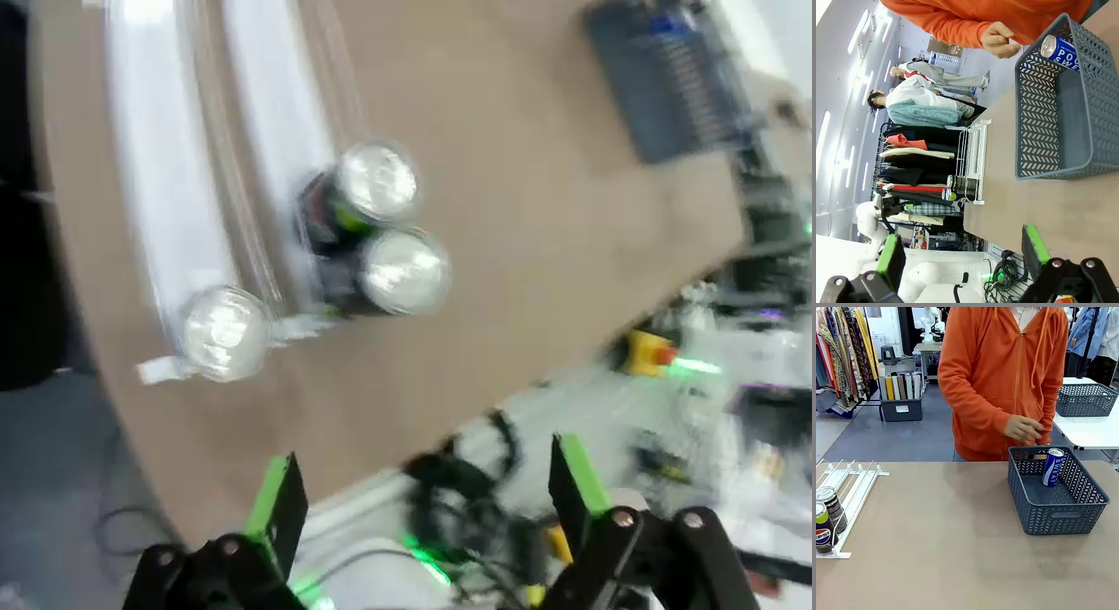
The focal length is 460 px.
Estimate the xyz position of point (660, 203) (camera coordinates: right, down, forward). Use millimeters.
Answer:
(407, -207, 672)

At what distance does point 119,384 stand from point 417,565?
402 millimetres

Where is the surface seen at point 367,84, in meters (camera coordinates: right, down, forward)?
(-0.050, -0.252, 0.428)

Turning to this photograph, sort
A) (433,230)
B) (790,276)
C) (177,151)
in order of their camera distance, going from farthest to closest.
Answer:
(790,276) > (433,230) > (177,151)

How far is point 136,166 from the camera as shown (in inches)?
12.61

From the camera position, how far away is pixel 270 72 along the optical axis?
0.375m

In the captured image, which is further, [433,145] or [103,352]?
[433,145]

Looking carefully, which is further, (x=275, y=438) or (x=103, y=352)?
(x=275, y=438)

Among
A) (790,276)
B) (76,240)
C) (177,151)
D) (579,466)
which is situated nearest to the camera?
(579,466)

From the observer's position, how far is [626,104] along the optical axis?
2.026 ft

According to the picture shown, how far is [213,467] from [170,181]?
0.247m

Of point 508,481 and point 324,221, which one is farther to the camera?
point 508,481

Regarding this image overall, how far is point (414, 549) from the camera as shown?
0.571 meters

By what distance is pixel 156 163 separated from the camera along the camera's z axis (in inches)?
12.95

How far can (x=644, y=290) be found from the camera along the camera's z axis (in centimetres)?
63.1

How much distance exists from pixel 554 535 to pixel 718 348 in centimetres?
51.4

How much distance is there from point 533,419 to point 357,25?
602 mm

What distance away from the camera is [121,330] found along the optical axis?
32.2 cm

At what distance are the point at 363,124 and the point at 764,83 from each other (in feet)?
8.000

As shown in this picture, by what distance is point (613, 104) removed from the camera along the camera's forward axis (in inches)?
24.74

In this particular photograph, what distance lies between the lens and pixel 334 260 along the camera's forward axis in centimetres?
32.7

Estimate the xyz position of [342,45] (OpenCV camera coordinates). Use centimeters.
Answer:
(-7.7, -29.6, 41.4)

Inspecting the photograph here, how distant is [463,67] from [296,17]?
0.678 feet
